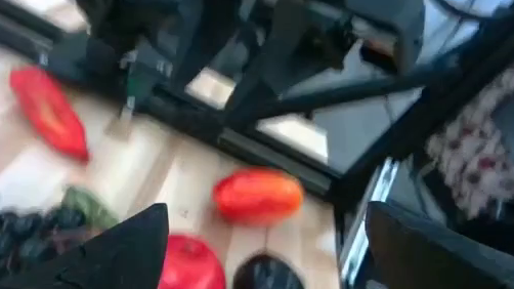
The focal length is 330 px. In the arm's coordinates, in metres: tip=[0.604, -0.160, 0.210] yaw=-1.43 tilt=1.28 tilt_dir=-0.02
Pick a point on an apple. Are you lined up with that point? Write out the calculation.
Apple: at (187, 286)
Going straight down, the gripper lands: below the picture
Error right in the picture ≈ 0.019 m
Error up in the picture ≈ 0.048 m
Picture right, in the arm's axes = (cos(yaw), sin(yaw)) = (cos(-1.43), sin(-1.43)) = (0.140, -0.990)
Picture up, in the arm's axes = (-sin(yaw), cos(yaw)) = (0.990, 0.140)
Move = error right * picture right + error up * picture up = 0.019 * (0.140, -0.990) + 0.048 * (0.990, 0.140) = (0.050, -0.012) m
Goal = tip + move = (0.604, -0.160) + (0.050, -0.012) = (0.654, -0.172) m
Length of the move = sqrt(0.050^2 + (-0.012)^2) = 0.051 m
Lined up (within 0.02 m)? 0.051 >= 0.02, so no
